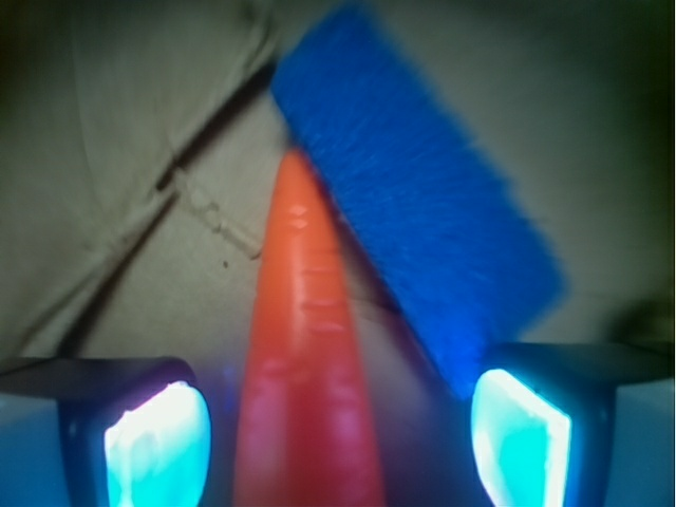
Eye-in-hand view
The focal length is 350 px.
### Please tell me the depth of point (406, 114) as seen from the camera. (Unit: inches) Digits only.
2.4

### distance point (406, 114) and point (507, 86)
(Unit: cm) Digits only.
3.3

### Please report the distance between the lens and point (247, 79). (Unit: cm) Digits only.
7.8

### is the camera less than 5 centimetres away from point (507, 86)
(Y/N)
N

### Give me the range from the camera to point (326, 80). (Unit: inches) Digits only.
2.5

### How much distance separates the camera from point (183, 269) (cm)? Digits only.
7.8

